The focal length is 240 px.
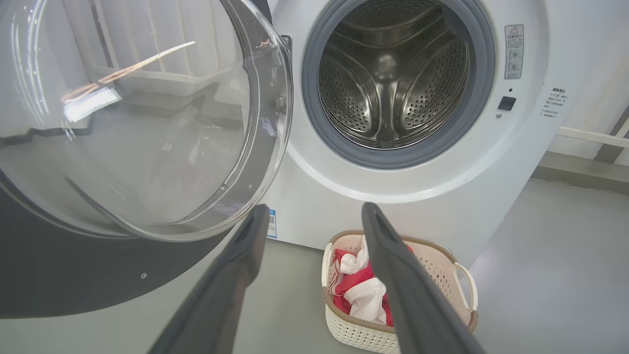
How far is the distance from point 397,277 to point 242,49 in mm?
325

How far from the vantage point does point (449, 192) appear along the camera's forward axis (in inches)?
18.88

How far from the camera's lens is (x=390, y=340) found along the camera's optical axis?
1.261 ft

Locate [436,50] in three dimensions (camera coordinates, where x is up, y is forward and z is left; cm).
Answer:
(30.0, 59.4, -30.4)

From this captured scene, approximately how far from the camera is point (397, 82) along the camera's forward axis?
0.664 meters

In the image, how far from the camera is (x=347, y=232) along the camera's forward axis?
1.839 feet

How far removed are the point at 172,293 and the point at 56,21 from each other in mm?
576

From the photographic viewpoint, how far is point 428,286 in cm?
6.0

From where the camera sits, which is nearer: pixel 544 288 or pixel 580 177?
pixel 544 288

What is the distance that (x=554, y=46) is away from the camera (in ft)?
1.075

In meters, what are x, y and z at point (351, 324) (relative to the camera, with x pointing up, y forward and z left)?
(-0.251, 0.383, -0.058)

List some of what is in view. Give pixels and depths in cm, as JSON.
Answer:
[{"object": "drum", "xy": [393, 83], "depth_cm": 67.2}]

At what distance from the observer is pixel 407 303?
60 millimetres

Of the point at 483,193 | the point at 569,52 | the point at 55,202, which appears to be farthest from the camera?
the point at 483,193

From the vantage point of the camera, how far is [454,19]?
358 mm

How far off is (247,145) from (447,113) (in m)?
0.367

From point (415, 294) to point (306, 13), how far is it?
1.462 ft

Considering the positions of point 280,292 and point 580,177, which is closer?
point 280,292
